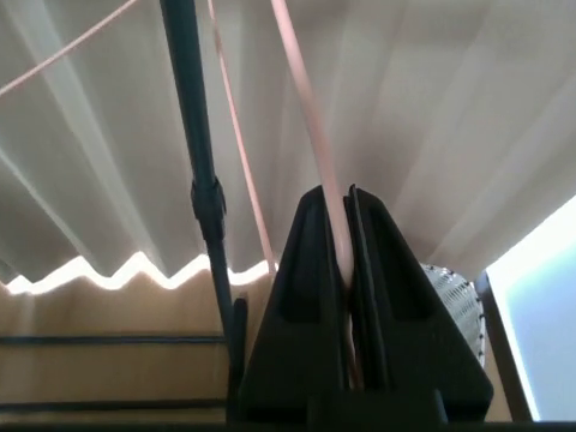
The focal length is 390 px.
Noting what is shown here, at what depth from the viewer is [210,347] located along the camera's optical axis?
1.01 meters

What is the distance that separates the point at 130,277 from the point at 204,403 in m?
0.39

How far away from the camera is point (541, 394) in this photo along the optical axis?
3.025 feet

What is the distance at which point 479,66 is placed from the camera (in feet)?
2.08

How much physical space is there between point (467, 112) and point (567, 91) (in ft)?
0.61

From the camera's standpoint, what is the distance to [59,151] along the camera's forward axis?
678 millimetres

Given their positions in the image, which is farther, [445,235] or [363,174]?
[445,235]

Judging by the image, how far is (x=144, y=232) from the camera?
94.8 cm

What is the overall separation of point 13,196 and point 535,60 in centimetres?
97.6

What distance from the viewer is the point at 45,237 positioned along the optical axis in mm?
903

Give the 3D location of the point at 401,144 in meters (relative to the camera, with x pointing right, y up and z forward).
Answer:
(0.235, 0.147, 0.788)

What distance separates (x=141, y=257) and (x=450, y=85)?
2.813 feet

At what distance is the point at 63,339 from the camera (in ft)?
3.26

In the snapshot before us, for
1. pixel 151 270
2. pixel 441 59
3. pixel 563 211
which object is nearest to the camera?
pixel 441 59

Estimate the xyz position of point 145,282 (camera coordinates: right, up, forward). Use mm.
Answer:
(-384, -182, 1081)

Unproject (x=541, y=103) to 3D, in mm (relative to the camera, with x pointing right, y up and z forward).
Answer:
(502, 222, 733)

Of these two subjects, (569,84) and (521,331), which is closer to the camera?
(569,84)

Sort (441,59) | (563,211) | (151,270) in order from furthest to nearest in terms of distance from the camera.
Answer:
(151,270), (563,211), (441,59)

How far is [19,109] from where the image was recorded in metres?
0.58

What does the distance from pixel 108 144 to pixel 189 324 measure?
54.0 cm

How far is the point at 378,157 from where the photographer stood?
2.687 feet

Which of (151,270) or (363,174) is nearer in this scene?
(363,174)

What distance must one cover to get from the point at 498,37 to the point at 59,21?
2.041 feet
